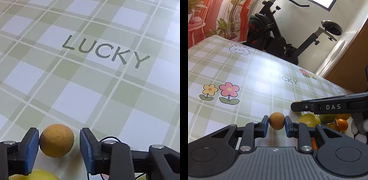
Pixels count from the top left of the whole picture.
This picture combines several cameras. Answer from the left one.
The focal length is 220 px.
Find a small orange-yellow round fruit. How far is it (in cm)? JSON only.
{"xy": [56, 140], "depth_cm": 14.0}
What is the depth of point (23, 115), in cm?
19.5
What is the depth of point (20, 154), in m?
0.097
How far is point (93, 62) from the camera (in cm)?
21.1
